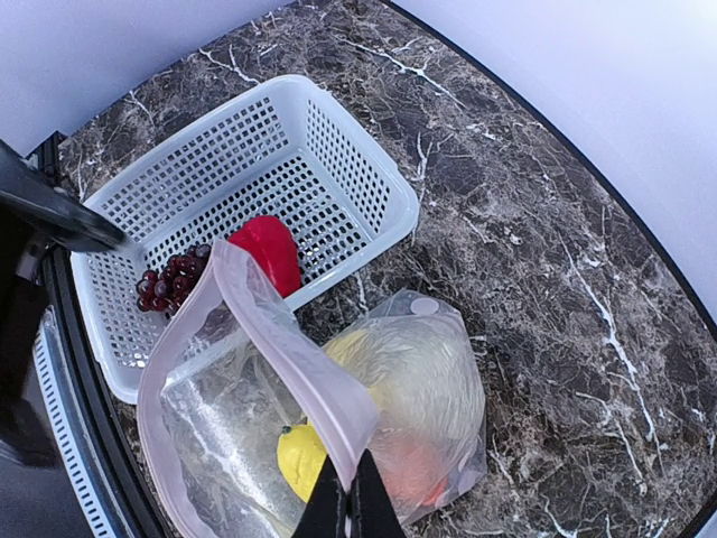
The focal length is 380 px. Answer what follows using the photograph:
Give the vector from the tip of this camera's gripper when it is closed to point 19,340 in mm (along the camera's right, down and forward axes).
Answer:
(-142, -22, 28)

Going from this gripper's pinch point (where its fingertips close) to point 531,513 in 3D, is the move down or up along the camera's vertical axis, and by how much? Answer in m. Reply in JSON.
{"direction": "down", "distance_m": 0.206}

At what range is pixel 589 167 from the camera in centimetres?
45.8

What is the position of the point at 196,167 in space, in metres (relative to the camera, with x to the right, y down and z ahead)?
(-0.188, -0.127, 0.441)

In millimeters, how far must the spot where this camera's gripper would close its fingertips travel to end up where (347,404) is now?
36

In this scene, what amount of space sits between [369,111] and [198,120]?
24.0 cm

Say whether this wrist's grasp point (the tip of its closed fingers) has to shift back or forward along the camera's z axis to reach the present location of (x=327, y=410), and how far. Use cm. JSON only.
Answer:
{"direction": "back", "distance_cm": 2.9}

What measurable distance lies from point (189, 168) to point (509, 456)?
495mm

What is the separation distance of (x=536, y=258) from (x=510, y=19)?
35.2 cm

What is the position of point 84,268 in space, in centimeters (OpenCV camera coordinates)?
(-29.6, -0.2, 36.2)

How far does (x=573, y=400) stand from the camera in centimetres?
35.5

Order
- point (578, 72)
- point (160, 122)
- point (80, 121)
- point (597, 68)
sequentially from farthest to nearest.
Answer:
1. point (80, 121)
2. point (160, 122)
3. point (578, 72)
4. point (597, 68)

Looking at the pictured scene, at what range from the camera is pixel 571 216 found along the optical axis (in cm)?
42.9

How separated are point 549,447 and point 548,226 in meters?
0.259

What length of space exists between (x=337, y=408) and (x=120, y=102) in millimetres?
786

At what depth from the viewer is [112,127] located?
588 millimetres

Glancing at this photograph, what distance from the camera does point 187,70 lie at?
0.614 metres

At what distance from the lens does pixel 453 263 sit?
0.426 m

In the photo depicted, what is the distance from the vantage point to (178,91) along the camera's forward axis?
0.593 metres

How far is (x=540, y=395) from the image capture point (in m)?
0.362

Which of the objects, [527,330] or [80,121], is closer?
[527,330]

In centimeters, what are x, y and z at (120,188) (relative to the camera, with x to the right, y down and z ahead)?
(-27.4, -9.7, 40.0)

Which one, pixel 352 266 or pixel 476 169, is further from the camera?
pixel 476 169

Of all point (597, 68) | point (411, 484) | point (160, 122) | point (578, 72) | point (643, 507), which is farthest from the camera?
point (160, 122)

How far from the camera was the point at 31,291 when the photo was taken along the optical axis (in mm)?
128

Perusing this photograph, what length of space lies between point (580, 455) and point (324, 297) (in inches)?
13.48

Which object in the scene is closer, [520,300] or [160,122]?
[520,300]
